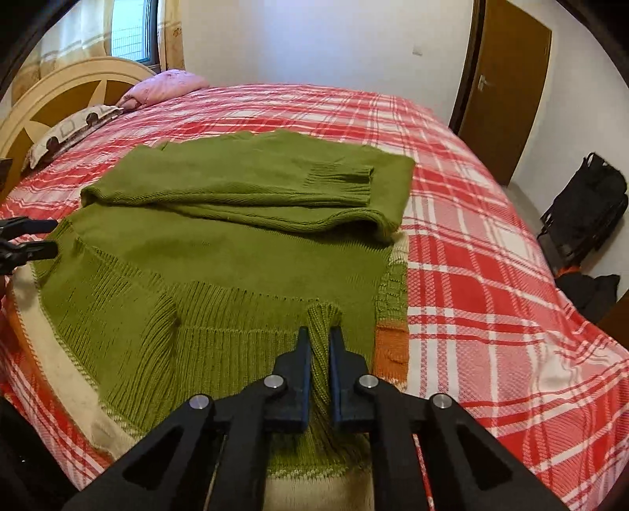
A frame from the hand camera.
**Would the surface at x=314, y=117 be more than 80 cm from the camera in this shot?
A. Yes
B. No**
B. No

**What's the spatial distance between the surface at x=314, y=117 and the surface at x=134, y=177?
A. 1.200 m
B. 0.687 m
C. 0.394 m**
C. 0.394 m

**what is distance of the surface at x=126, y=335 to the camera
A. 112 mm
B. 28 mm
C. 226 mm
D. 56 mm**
A. 112 mm

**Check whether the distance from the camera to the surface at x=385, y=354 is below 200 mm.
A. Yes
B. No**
A. Yes

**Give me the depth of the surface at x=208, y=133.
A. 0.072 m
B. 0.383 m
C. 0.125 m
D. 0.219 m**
B. 0.383 m

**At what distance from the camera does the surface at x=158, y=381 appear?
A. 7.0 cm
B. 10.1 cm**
B. 10.1 cm

